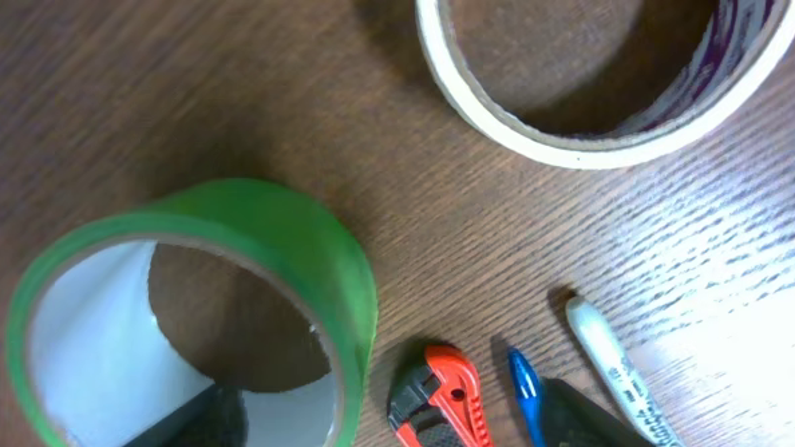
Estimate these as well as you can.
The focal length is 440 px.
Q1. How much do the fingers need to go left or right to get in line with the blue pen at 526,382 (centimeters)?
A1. right: 4.7 cm

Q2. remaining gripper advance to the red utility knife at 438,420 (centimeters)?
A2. 4.3 cm

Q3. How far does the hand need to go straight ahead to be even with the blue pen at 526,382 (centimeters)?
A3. 4.6 cm

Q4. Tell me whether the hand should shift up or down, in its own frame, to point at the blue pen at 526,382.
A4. down

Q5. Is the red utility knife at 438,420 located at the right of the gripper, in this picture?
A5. yes

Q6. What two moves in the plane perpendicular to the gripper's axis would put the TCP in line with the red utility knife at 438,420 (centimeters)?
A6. right: 1.6 cm, then down: 5.3 cm

